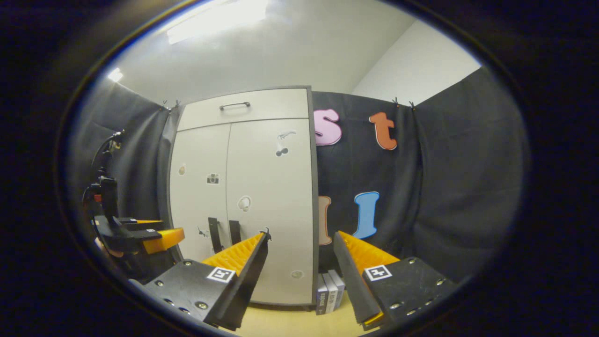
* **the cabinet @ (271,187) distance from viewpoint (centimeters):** 40.6
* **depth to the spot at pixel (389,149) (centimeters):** 78.2
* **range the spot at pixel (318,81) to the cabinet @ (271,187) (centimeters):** 232.6
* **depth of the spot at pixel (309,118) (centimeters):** 46.1
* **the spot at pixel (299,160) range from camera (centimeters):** 42.5
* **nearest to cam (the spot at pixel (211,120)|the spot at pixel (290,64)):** spot at pixel (211,120)
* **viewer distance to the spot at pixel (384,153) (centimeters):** 78.0
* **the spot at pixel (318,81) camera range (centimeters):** 196.9
